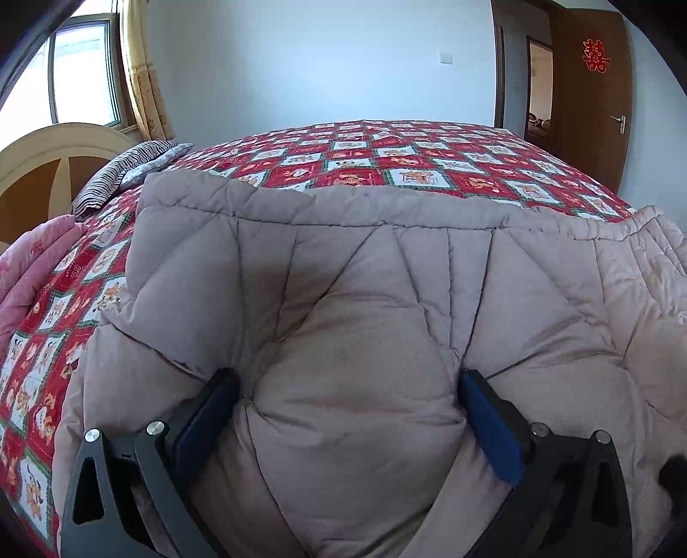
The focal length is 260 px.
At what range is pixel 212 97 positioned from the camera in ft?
4.604

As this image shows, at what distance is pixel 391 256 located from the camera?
0.361 feet

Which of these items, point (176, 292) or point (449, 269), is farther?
point (449, 269)

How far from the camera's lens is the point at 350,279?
0.355 ft

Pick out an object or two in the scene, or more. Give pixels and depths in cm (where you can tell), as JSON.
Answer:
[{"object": "curved headboard", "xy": [47, 163]}, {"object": "beige quilt", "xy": [369, 301], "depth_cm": 10.4}, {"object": "pink blanket", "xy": [39, 262]}, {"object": "striped pillow", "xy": [109, 176]}]

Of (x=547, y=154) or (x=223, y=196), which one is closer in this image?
(x=223, y=196)

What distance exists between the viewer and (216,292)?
0.097 metres

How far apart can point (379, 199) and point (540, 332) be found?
9.3 centimetres

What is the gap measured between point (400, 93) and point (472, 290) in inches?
81.09

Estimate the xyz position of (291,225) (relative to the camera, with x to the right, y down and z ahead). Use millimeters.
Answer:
(-23, -30, 109)

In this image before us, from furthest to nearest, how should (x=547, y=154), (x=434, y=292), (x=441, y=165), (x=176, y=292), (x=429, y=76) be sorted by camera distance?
1. (x=429, y=76)
2. (x=547, y=154)
3. (x=441, y=165)
4. (x=434, y=292)
5. (x=176, y=292)

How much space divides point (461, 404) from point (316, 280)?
7.8 centimetres

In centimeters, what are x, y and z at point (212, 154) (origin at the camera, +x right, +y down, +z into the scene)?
(-50.7, -53.6, 80.2)

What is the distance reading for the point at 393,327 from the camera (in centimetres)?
9.7

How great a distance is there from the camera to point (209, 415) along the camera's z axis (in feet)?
0.250

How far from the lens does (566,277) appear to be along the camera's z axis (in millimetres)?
96

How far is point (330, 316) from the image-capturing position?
10.2 cm

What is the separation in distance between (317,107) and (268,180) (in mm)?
1652
